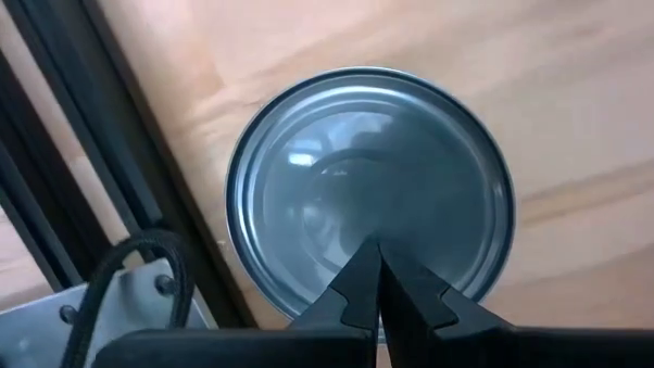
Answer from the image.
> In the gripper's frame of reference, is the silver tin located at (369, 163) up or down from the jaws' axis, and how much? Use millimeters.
up by 27 millimeters
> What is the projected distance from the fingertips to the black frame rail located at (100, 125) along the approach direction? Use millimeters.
31 millimeters
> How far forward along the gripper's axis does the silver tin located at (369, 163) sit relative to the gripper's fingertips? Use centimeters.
1.4 centimeters
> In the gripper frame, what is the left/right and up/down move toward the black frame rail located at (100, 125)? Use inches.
left by 4.0 inches, up by 1.5 inches
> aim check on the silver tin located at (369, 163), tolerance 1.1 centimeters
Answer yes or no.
no
